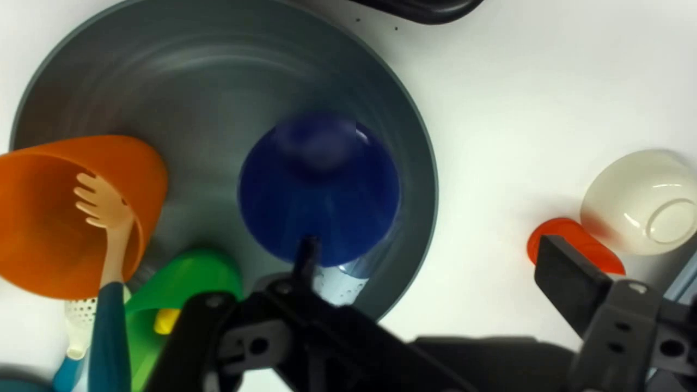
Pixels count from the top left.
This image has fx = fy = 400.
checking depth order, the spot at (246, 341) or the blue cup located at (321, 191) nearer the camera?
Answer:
the spot at (246, 341)
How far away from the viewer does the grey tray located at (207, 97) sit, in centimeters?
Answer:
approximately 25.3 cm
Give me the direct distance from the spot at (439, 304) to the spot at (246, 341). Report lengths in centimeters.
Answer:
approximately 25.4 cm
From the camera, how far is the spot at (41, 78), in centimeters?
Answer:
approximately 21.3 cm
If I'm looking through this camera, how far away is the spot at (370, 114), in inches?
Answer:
approximately 10.1 in
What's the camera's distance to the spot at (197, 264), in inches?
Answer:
approximately 10.3 in
